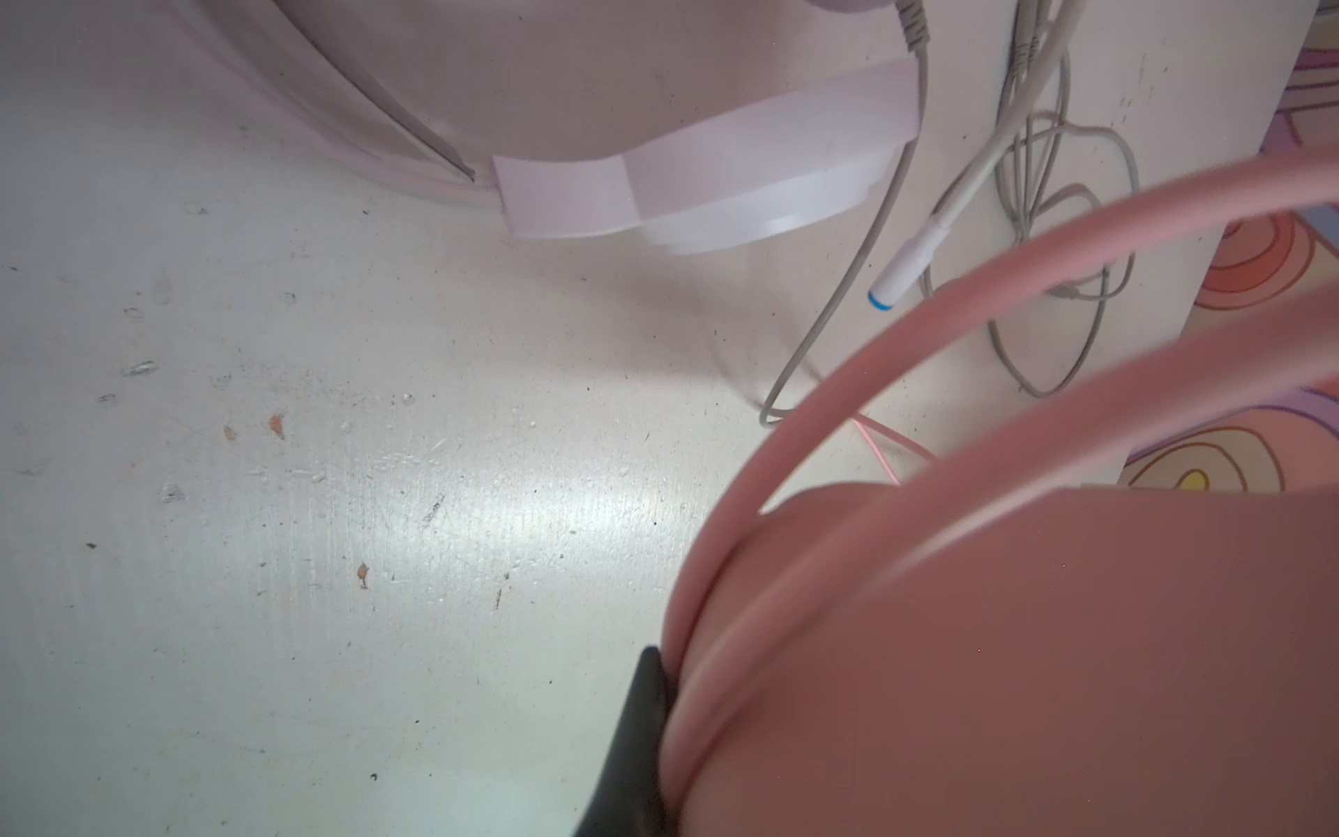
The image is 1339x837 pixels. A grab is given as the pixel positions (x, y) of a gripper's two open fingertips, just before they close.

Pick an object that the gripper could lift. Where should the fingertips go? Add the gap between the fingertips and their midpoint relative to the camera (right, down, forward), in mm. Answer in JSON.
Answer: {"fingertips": [[692, 64], [723, 290]], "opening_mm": 55, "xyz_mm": [10, -59, 132]}

